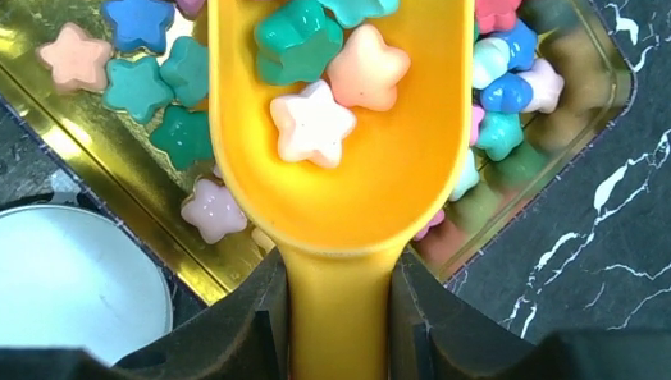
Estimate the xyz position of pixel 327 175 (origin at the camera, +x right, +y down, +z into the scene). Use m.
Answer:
(-0.002, -0.004, 0.145)

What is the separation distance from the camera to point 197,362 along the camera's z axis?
0.073 m

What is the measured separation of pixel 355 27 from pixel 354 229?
0.173 ft

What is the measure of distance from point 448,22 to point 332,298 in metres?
0.069

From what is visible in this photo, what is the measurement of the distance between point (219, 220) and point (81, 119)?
0.061 meters

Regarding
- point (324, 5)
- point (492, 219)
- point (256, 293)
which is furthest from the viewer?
point (492, 219)

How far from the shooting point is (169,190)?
0.687 feet

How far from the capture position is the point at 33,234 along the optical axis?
0.204 meters

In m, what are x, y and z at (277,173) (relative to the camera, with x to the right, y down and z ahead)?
(-0.015, -0.004, 0.140)

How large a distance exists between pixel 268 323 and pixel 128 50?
5.22 inches

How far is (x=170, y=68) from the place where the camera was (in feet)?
0.625

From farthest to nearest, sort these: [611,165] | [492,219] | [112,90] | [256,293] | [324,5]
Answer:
[611,165] > [492,219] > [112,90] > [324,5] > [256,293]

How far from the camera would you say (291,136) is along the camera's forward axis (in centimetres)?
14.2

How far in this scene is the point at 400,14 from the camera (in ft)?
0.454

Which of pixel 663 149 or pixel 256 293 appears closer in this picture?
pixel 256 293

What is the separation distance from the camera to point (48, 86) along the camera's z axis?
0.640 ft

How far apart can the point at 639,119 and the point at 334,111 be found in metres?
0.198

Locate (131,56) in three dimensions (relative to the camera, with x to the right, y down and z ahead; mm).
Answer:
(-71, -47, 195)

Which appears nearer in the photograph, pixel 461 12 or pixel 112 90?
pixel 461 12

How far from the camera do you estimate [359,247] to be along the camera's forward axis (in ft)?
0.386

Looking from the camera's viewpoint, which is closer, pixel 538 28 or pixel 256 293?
pixel 256 293

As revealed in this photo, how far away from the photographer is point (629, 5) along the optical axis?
25.9 cm
